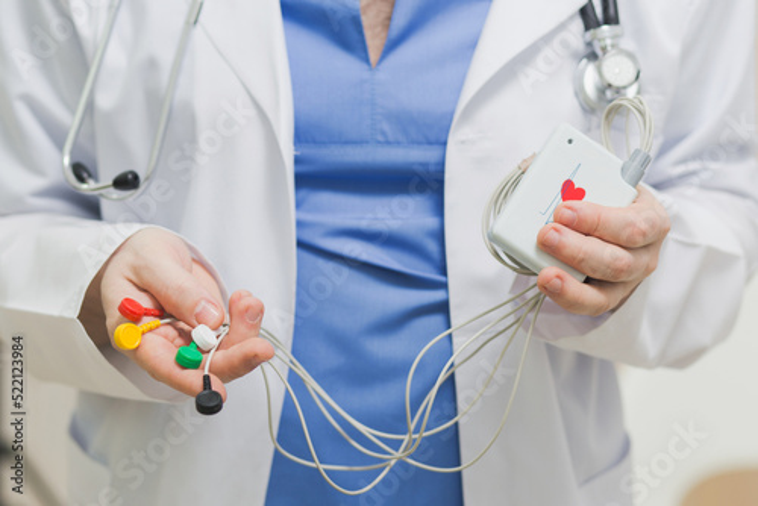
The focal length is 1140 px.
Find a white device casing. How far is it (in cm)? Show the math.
Position in the image: (551, 193)
Edges: (504, 250), (602, 147)
Size in pixels = sqrt((602 - 504)^2 + (250 - 147)^2) = 142 px
Physical size: about 8.8 cm
Distance from the camera = focal length * physical size / size in pixels = 1140 * 8.8 / 142 = 70.6 cm
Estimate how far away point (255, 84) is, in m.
0.808
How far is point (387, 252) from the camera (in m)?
0.818
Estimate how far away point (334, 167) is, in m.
0.814
